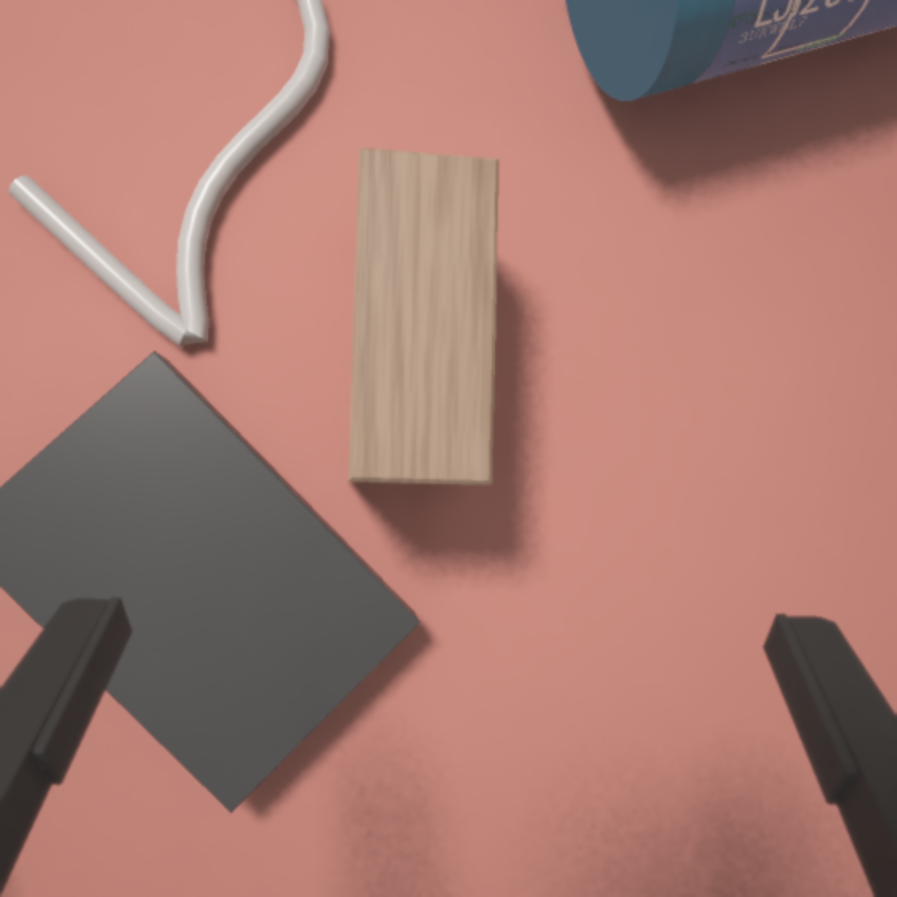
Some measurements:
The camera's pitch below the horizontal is 82°.
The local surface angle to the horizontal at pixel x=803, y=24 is 75°.
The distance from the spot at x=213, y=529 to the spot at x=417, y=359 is 67 mm.
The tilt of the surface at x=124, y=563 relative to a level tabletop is 0°.
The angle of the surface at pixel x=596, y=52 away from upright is 0°.
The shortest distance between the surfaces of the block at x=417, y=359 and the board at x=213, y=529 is 11 mm.
